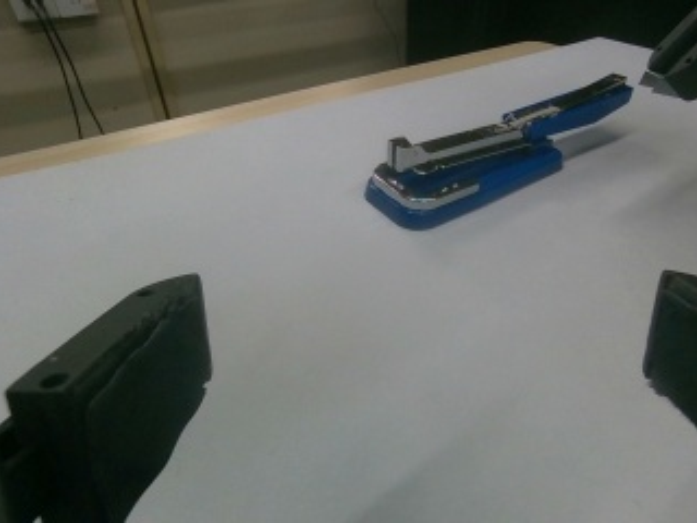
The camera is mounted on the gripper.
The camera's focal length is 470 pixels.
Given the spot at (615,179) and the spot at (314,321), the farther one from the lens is the spot at (615,179).
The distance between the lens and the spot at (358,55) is 168 cm.
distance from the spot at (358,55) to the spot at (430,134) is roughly 146 cm
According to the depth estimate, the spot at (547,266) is 23 cm from the camera.
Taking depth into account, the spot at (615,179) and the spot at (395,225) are 15 cm apart.
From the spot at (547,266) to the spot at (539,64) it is 35 cm.
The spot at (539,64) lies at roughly 49 cm from the camera.
